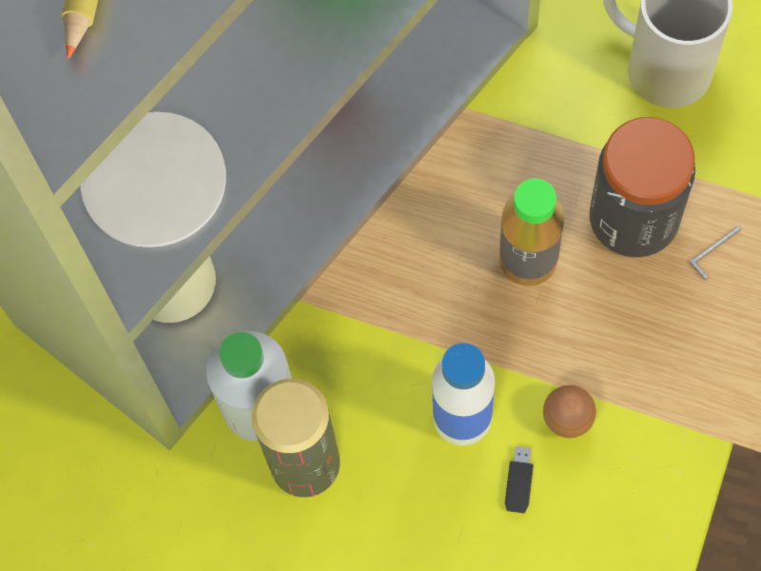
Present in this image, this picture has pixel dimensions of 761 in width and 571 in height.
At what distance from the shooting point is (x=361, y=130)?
1.364 metres

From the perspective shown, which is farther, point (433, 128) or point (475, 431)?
point (433, 128)

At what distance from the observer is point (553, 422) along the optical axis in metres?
1.256

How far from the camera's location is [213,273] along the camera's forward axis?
51.36 inches

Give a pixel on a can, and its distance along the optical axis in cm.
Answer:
(297, 437), 115.2 cm

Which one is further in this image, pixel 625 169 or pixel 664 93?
pixel 664 93

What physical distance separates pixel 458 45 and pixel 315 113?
29.2 centimetres

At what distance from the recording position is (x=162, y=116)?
3.701ft

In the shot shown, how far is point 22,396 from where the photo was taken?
1.311m

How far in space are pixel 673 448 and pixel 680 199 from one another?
0.189 metres

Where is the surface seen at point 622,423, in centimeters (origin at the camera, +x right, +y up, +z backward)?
(18.3, -10.4, -128.4)

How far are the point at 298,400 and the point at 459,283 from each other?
0.222 metres

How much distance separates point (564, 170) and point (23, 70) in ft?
1.869

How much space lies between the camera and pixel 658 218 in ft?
4.120

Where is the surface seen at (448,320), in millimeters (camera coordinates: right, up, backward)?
(53, -27, -1319)

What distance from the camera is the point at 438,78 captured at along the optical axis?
137.8cm

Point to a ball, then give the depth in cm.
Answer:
(569,411), 124.9 cm

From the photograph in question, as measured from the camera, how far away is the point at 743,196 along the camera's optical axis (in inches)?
53.02

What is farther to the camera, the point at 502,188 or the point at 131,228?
the point at 502,188
